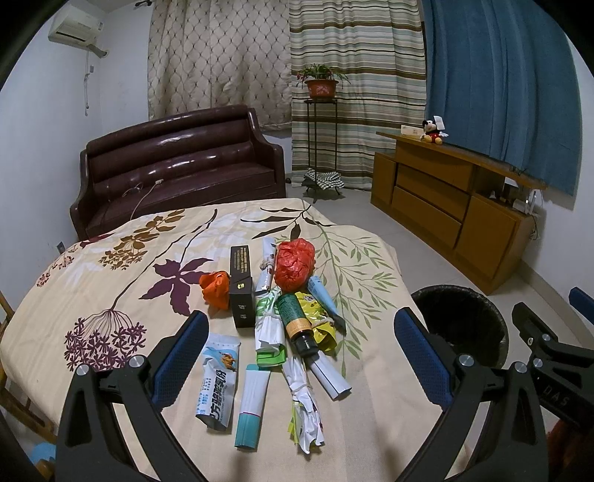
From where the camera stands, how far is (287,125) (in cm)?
222.7

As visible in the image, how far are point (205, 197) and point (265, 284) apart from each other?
1.55m

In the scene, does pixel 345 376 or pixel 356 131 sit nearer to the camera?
pixel 345 376

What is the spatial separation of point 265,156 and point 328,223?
5.527 feet

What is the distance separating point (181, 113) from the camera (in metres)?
1.84

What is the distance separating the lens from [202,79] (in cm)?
169.8

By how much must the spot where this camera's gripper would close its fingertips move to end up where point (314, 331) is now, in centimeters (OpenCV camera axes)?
(1.4, 4.8, 8.9)

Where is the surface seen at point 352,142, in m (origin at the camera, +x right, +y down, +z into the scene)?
(0.520, -1.071, 2.066)

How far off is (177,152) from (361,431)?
7.627 ft

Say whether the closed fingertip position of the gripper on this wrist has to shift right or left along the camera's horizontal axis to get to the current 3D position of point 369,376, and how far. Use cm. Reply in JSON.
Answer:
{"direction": "right", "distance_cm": 6.5}

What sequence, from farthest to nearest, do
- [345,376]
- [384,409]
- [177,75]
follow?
[177,75] → [345,376] → [384,409]

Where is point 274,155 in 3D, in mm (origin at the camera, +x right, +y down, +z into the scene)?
(-223, -797, 1813)

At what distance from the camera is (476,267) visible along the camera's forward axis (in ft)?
3.38

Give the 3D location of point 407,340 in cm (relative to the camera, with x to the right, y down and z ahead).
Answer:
(5.0, 4.3, 9.2)

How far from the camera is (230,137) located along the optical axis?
202.2 cm

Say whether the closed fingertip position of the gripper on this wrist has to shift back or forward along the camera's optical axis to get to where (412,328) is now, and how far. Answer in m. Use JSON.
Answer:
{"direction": "back", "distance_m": 0.043}

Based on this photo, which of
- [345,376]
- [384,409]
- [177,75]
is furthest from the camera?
[177,75]

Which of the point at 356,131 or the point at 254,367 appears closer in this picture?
the point at 254,367

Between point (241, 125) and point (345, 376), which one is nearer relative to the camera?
point (345, 376)

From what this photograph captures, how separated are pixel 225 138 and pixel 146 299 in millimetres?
2167

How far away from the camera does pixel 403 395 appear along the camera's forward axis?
161 mm

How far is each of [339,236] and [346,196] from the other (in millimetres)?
1908

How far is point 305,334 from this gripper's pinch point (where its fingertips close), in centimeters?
8.4

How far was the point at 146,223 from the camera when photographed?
0.51 meters

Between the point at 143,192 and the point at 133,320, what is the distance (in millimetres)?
1786

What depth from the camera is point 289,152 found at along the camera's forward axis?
94.60 inches

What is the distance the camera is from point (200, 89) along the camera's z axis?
1754 mm
